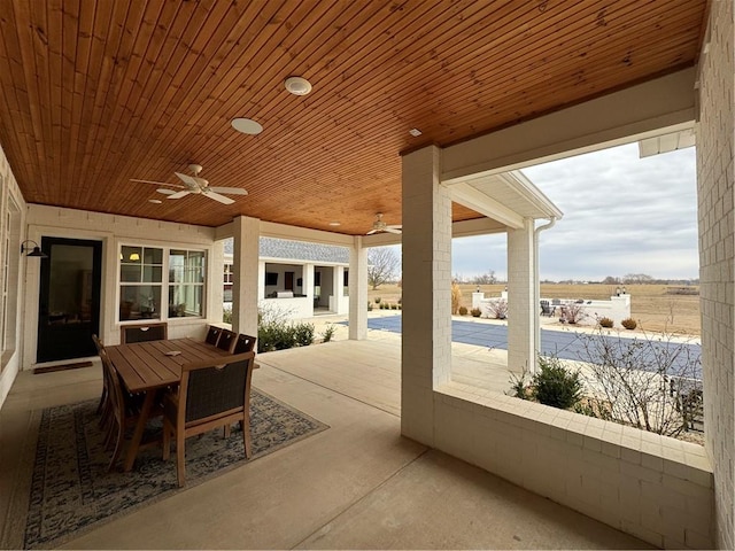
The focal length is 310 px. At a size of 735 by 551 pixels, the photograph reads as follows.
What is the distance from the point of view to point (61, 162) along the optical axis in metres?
3.36

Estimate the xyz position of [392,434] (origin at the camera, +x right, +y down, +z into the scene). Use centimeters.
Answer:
(24, 157, 302)

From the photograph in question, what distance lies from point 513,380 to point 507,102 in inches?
162

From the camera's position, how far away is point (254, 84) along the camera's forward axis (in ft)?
6.59

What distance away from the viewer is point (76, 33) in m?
1.58

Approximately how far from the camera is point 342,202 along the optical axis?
16.3ft

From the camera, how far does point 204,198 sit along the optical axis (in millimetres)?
4750

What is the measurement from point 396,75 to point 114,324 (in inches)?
267

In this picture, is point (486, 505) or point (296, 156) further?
point (296, 156)

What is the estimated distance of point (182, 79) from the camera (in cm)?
196

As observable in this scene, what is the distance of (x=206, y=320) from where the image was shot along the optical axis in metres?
6.98

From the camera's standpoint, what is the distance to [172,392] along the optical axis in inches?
104

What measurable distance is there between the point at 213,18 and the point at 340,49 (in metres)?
0.64

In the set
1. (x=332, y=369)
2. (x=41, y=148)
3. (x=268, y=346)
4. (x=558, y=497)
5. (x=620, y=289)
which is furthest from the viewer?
(x=620, y=289)

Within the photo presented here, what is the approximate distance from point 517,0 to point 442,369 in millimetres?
2649

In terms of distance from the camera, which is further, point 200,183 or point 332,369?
point 332,369

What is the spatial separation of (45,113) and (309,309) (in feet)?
38.8

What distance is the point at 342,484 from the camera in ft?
7.36

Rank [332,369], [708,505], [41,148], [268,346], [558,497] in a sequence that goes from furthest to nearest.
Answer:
[268,346] → [332,369] → [41,148] → [558,497] → [708,505]

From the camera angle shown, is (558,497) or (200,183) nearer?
(558,497)

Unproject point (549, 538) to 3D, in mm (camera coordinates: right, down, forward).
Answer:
(1060, 1534, 1778)

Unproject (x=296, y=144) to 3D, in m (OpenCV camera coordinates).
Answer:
(-0.67, -1.26, 2.92)

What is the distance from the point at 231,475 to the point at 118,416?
3.43 feet
